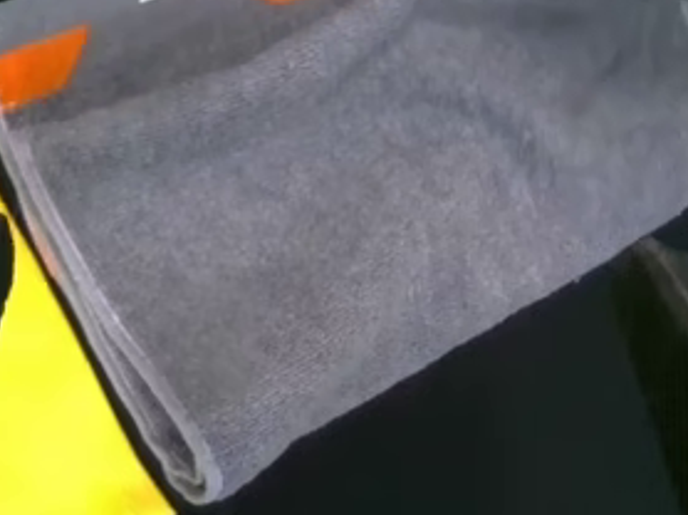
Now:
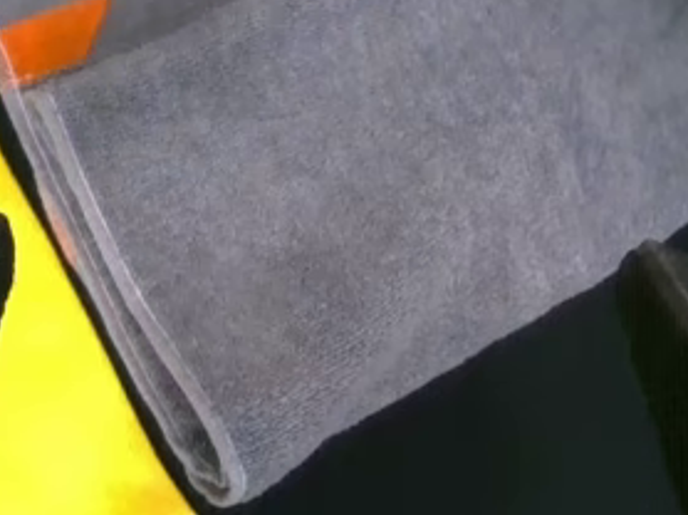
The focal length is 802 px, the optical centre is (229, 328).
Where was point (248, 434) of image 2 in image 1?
[222, 438]
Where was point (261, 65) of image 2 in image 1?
[229, 93]
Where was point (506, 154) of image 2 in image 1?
[462, 173]
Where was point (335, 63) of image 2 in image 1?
[299, 90]
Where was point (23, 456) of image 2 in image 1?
[9, 459]
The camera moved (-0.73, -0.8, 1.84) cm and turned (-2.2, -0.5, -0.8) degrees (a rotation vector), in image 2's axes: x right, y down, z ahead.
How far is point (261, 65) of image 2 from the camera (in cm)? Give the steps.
Same point in image 1: (229, 93)
Lens distortion: small
Corrected for the turn = (229, 93) rotated by (2.2, 0.5, 0.8) degrees = (240, 59)
Parallax in x = 240 - 261 = -21 px
Pixels from centre = 240 - 229 = 11 px
Depth = (focal length * move right - pixels from centre * move ahead) / parallax = (802 * (-0.73) - 11 * 1.84) / (-21) = (-585.46 - 20.24) / (-21) = -605.7 / (-21) = 28.8 cm
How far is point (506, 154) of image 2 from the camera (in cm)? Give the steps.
Same point in image 1: (462, 173)
Lens distortion: small
Corrected for the turn = (462, 173) rotated by (2.2, 0.5, 0.8) degrees = (474, 144)
Parallax in x = 474 - 506 = -32 px
Pixels from centre = 474 - 229 = 245 px
Depth = (focal length * move right - pixels from centre * move ahead) / parallax = (802 * (-0.73) - 245 * 1.84) / (-32) = (-585.46 - 450.8) / (-32) = -1036.26 / (-32) = 32.4 cm
